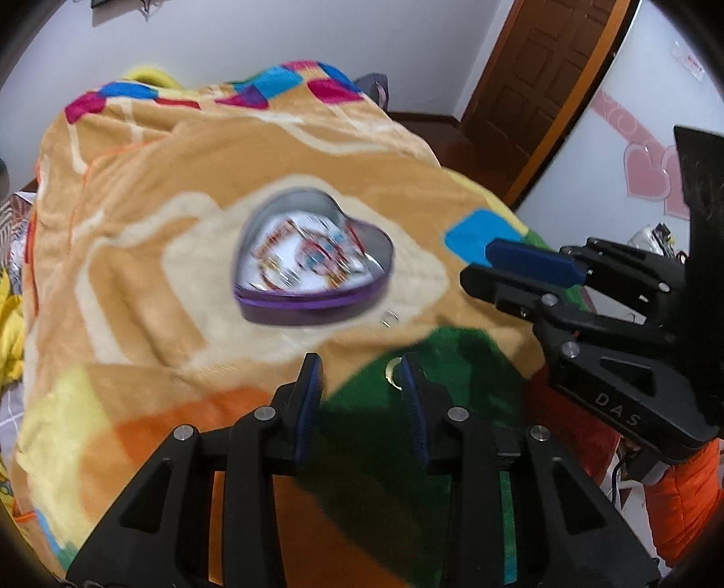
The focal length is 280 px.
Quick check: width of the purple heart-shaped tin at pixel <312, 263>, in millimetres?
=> approx. 96 millimetres
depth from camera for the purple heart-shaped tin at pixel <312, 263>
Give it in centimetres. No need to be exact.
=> approx. 17 centimetres
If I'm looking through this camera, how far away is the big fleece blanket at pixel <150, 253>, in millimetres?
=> approx. 163 millimetres
